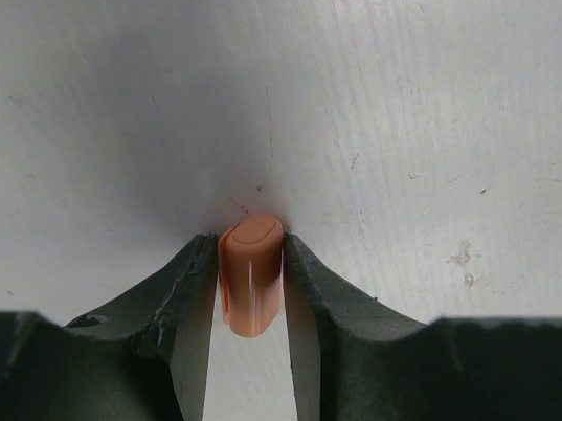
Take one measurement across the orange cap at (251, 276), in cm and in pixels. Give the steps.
Real size ~ 4.3 cm
Edges: (251, 216), (251, 336)
Size in the image = 336 - 216 = 120 px
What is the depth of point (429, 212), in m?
0.145
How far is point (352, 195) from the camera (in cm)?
14.2
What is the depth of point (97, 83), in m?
0.124
